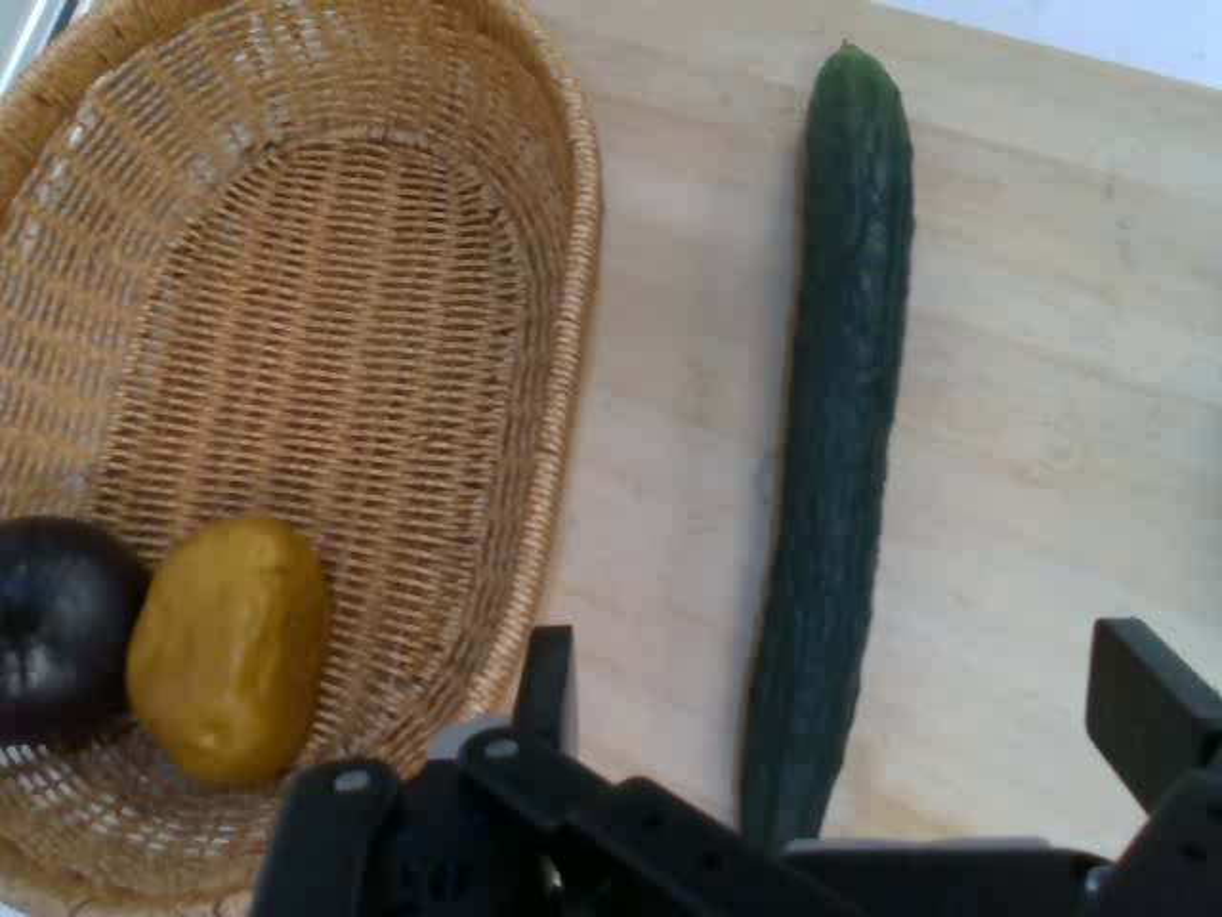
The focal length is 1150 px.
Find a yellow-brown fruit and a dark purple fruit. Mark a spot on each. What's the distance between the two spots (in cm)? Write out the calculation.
Yellow-brown fruit: at (231, 652), depth ≈ 38.6 cm
Dark purple fruit: at (58, 627), depth ≈ 39.3 cm
Offset across the image ≈ 6.1 cm
Depth offset = 39.3 - 38.6 = 0.7 cm
Total distance = √(offset across the image² + depth offset²) = √(6.1² + 0.7²) = 6.1 cm
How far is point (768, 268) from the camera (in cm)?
43.7
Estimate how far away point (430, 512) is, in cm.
43.6
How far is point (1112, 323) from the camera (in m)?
0.400
